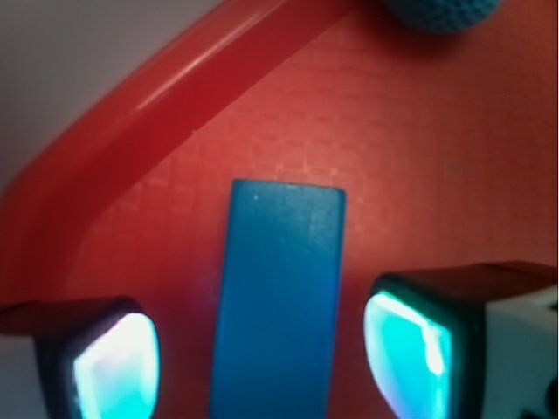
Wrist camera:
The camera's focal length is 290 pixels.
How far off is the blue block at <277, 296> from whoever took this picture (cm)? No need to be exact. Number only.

7

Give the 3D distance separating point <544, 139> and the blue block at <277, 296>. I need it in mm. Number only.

106

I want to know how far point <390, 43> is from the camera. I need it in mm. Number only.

91

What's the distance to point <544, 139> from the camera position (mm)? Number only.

90

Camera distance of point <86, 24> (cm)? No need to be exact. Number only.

9

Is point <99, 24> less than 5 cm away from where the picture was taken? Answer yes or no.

No

